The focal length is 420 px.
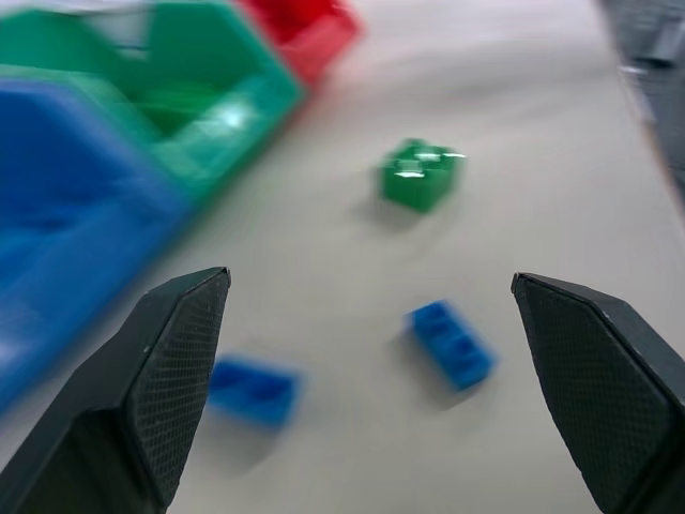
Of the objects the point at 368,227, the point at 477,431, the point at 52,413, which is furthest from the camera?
the point at 368,227

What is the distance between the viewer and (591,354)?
0.236ft

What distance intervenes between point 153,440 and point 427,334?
10.2 centimetres

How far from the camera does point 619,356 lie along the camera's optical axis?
6.6 centimetres

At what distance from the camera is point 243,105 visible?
0.757 ft

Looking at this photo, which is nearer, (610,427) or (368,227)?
(610,427)

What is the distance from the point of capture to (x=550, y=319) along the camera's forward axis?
0.086 metres

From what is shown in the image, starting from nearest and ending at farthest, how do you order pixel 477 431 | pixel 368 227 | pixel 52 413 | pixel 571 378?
pixel 52 413
pixel 571 378
pixel 477 431
pixel 368 227

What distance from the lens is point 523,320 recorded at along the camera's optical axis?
0.327ft

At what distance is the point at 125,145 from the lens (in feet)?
0.551

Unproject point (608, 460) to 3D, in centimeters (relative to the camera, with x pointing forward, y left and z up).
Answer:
(6.7, -4.3, -3.3)

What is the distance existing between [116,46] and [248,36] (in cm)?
9.6

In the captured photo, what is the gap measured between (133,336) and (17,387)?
10.4cm

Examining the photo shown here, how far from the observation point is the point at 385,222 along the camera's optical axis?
199mm

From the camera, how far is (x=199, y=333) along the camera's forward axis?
0.080 meters

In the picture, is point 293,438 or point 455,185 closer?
point 293,438

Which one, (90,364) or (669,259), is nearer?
(90,364)

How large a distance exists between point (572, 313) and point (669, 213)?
0.152 m

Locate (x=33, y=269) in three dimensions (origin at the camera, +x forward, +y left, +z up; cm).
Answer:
(13.8, 10.2, -0.4)

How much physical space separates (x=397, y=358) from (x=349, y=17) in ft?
0.932

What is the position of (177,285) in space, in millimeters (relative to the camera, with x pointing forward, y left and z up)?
(83, 33, -5)

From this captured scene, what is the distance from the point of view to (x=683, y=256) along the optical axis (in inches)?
6.47

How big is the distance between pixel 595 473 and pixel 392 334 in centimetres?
8.6
